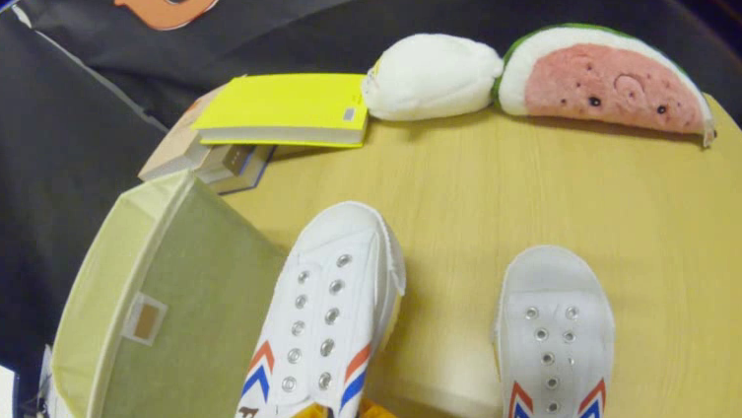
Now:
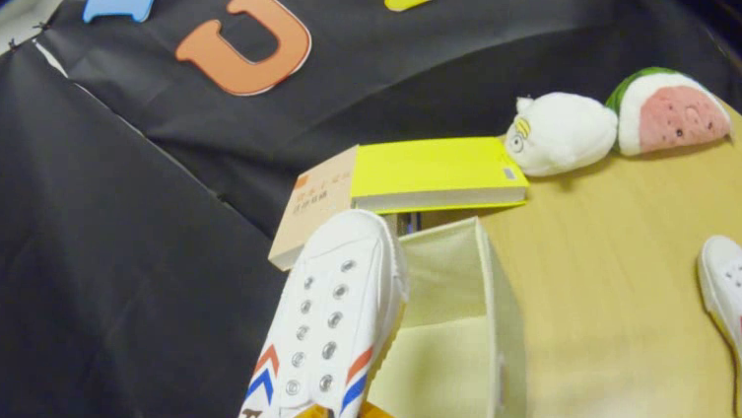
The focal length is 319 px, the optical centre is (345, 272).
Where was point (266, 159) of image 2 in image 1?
[182, 81]
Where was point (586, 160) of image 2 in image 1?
[440, 109]
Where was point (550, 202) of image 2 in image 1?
[385, 149]
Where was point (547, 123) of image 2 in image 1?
[397, 64]
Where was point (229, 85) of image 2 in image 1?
[153, 22]
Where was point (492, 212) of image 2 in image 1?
[325, 151]
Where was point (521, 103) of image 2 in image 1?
[404, 41]
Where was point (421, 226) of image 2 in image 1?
[260, 157]
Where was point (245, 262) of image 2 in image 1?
hidden
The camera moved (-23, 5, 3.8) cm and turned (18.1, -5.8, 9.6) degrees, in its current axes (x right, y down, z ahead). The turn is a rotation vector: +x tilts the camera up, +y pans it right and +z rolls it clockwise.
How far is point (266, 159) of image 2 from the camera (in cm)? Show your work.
Same point in image 1: (182, 81)
Lens distortion: too large to triangulate
Depth: about 74.9 cm
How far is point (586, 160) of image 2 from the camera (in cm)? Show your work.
Same point in image 1: (440, 109)
Lens distortion: too large to triangulate
Depth: about 32.9 cm
